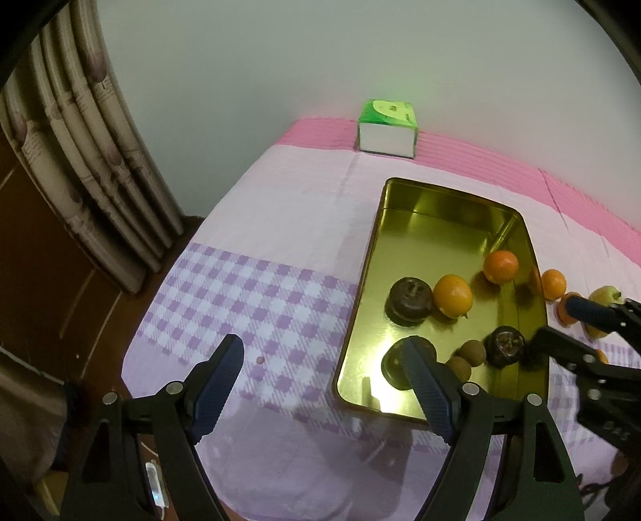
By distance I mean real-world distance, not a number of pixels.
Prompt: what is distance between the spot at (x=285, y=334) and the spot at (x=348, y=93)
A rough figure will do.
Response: Approximately 459 mm

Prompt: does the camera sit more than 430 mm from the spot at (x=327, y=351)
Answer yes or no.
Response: No

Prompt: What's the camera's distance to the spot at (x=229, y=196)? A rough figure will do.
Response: Approximately 329 mm

